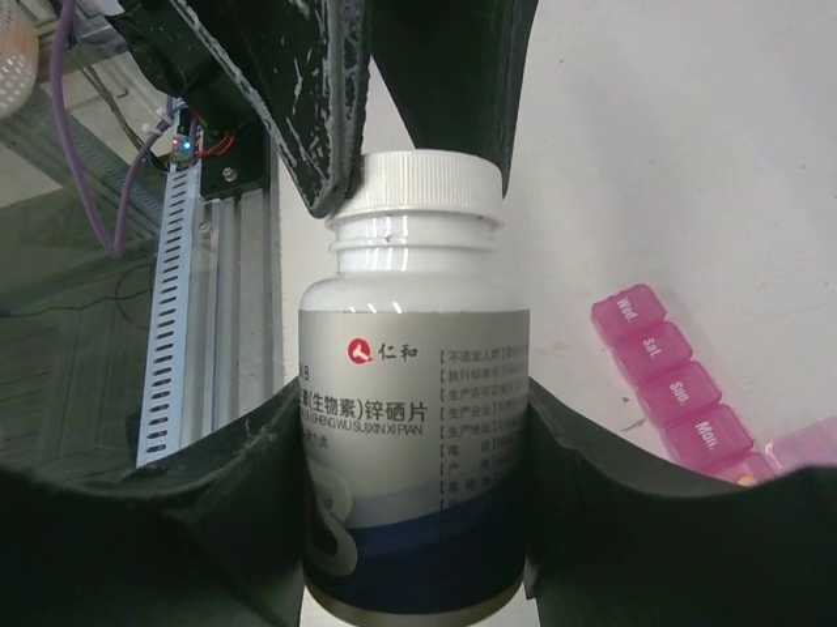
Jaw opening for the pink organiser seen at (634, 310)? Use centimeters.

2.7

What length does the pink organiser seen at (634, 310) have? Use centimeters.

4.1

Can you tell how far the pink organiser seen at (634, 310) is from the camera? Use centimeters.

31.7

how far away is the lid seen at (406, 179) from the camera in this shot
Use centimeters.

9.7

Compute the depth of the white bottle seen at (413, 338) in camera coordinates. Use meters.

0.091

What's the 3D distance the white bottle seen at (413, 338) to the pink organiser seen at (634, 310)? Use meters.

0.263

